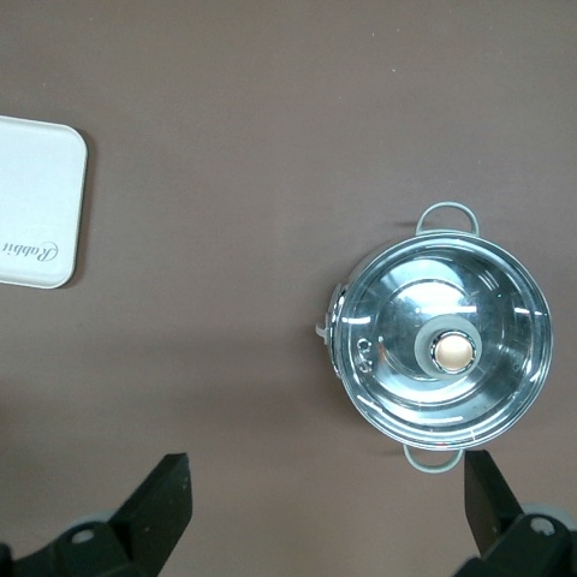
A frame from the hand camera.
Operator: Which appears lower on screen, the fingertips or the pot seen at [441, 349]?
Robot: The fingertips are lower in the picture.
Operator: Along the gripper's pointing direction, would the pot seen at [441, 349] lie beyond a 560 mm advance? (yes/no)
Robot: no
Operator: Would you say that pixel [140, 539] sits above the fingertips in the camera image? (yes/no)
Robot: No.
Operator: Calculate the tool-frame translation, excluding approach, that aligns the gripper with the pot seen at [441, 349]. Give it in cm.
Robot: It's 9.6 cm right and 3.4 cm down.
